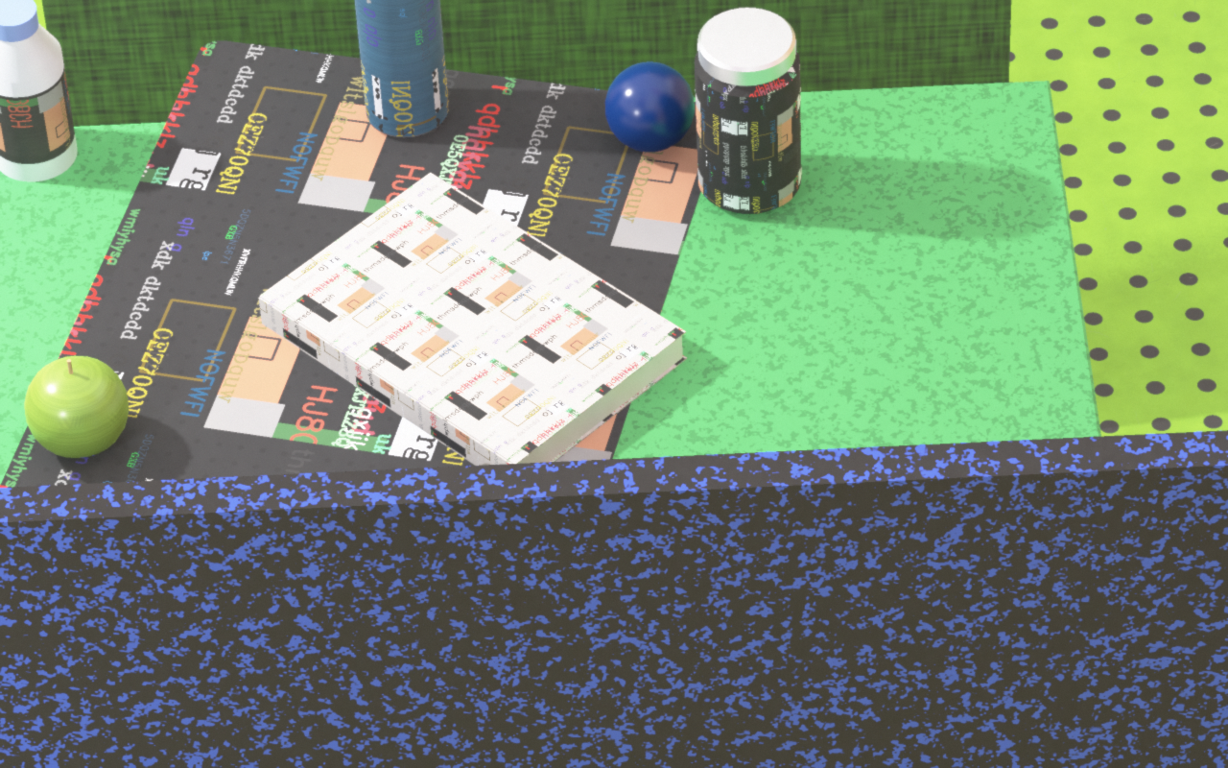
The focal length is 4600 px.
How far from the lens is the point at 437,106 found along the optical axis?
2922mm

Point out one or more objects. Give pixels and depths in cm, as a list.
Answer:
- ball [649, 107]: 287.4 cm

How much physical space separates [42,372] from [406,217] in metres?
0.263

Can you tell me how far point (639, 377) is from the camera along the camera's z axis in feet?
9.033

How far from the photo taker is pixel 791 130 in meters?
2.830

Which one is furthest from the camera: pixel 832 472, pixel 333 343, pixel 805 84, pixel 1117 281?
pixel 1117 281

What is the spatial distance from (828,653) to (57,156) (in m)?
1.077

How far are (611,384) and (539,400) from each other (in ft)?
0.146

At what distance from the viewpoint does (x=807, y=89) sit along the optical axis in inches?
133.18

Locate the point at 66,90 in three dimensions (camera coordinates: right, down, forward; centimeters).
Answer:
(-34.5, -18.5, 289.5)

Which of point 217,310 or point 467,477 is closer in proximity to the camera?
point 467,477

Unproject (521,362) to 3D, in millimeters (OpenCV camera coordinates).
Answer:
(-55, -13, 2751)

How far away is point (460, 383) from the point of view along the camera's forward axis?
8.989 ft

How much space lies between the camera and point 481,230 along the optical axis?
283.4cm

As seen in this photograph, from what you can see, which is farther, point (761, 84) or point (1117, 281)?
point (1117, 281)

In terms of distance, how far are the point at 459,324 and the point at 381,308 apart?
0.050m

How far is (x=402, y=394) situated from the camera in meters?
2.739

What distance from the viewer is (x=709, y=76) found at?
9.194 ft
